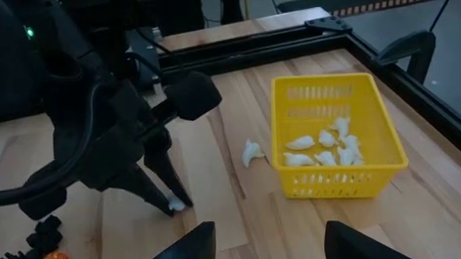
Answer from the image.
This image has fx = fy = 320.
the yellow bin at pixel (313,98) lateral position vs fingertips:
0.078 meters to the right
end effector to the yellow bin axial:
0.297 meters
